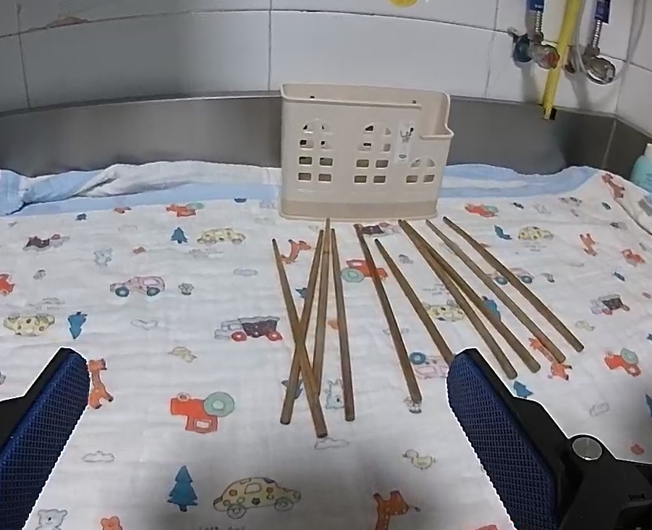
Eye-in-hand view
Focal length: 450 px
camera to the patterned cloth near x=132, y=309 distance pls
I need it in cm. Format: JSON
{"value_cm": 36.3}
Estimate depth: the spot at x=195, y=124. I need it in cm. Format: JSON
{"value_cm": 52.4}
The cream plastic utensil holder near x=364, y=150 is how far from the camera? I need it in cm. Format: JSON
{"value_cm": 46.6}
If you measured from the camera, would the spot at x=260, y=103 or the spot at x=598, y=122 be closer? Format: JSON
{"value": "spot at x=260, y=103"}
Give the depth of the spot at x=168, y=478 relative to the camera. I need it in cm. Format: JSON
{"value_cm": 24.6}
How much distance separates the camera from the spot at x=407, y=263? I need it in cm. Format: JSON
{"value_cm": 45.7}
